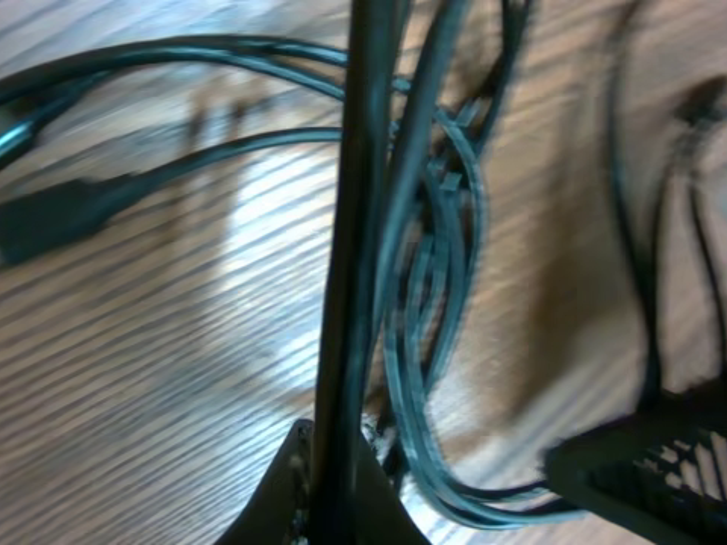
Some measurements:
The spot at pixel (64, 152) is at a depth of 4.8 inches.
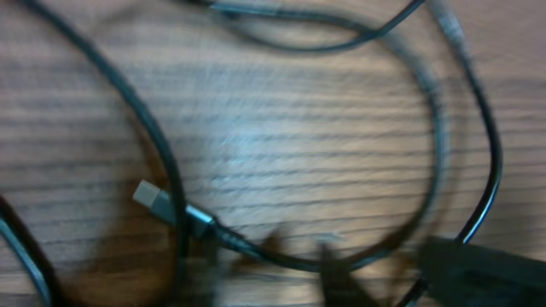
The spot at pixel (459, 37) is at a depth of 6.5 inches.
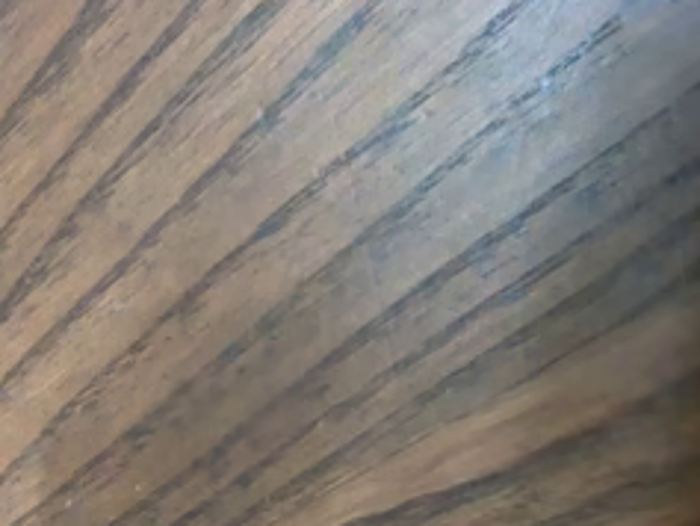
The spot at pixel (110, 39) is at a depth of 4.6 inches.
